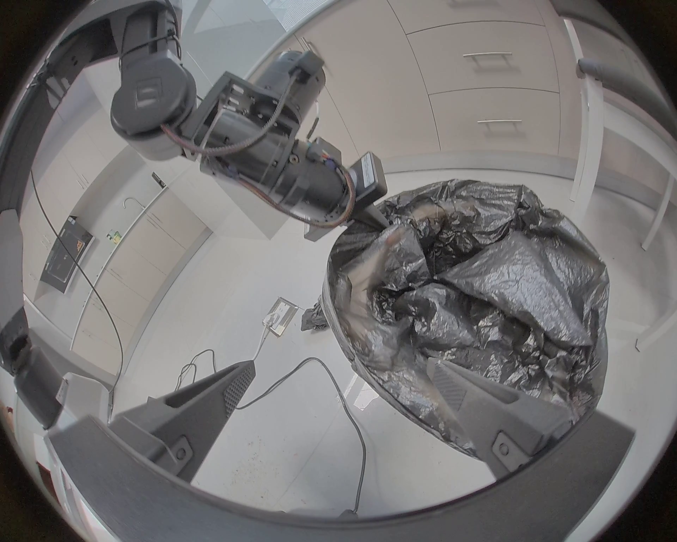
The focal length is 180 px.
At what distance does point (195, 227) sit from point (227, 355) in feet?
6.38

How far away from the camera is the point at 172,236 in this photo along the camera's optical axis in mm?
1591

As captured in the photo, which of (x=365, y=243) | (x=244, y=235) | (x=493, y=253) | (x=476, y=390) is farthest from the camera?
(x=244, y=235)

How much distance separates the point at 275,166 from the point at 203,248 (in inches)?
87.61

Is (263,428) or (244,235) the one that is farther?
(244,235)

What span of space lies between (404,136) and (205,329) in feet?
4.17

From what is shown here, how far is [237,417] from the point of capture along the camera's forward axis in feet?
1.37

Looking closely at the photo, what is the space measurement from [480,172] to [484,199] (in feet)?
2.18

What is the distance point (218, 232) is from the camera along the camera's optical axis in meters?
1.57

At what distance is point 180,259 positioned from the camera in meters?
1.72

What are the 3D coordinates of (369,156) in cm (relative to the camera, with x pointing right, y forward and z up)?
(2.8, 14.9, 10.5)

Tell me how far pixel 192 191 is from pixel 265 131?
136.4cm

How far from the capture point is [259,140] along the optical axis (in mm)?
106

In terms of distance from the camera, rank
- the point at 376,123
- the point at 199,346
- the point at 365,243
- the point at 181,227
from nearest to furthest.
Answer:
1. the point at 365,243
2. the point at 376,123
3. the point at 199,346
4. the point at 181,227

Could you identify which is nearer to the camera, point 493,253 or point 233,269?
point 493,253

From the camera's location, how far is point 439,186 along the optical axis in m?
0.21

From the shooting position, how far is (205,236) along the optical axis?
1907 mm

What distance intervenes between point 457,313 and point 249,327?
0.69 m

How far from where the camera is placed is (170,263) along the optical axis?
162.7 cm

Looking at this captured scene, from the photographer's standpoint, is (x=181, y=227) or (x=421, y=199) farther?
(x=181, y=227)

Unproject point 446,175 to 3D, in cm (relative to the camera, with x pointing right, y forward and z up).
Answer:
(45.9, 64.9, 40.7)

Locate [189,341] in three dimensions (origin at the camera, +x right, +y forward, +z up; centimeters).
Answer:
(-81.7, 78.7, -38.1)

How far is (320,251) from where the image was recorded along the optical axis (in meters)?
0.71
